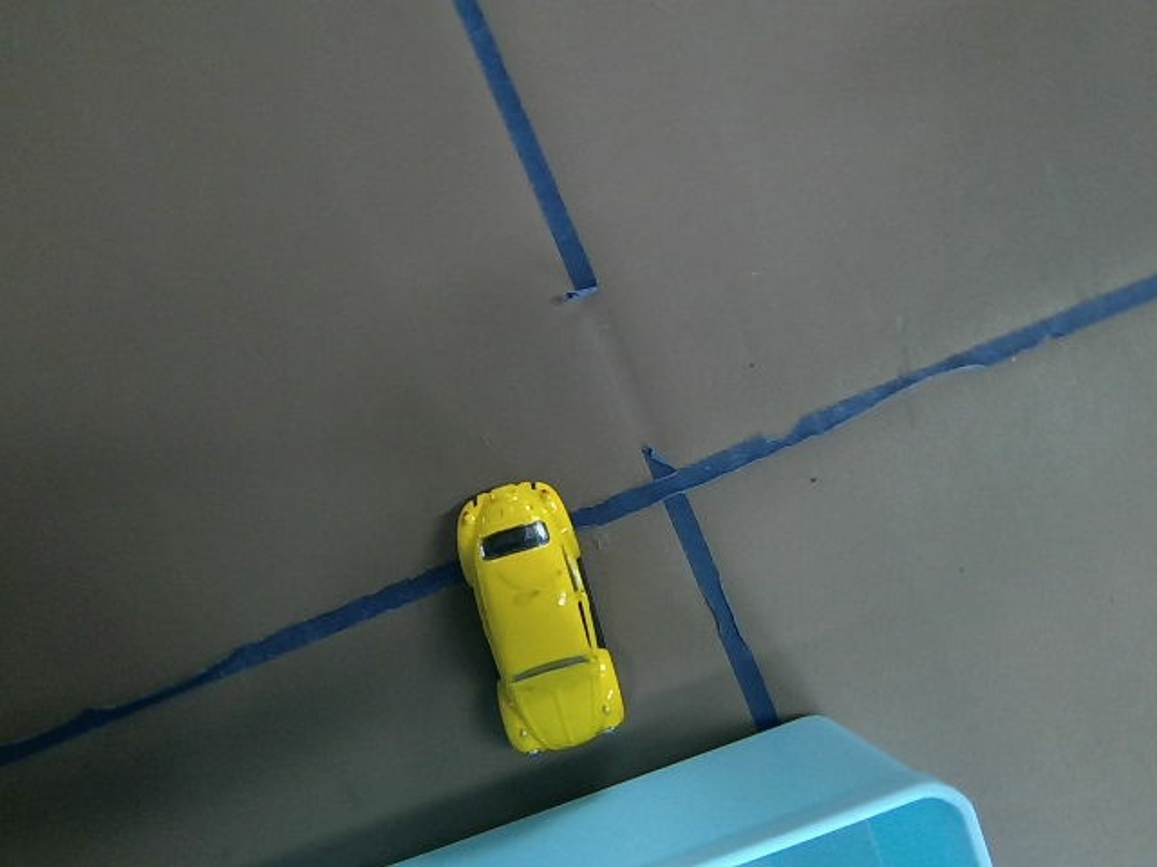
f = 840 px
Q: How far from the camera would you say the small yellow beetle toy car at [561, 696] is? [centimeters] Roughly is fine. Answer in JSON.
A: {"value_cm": 32}
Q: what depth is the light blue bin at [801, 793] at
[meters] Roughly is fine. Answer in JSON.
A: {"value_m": 0.27}
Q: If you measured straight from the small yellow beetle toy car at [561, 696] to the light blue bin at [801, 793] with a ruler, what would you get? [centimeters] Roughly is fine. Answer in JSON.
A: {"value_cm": 9}
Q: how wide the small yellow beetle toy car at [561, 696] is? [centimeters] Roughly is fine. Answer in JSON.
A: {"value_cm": 4}
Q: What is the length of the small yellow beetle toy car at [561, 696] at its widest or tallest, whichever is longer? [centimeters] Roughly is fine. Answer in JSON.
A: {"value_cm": 10}
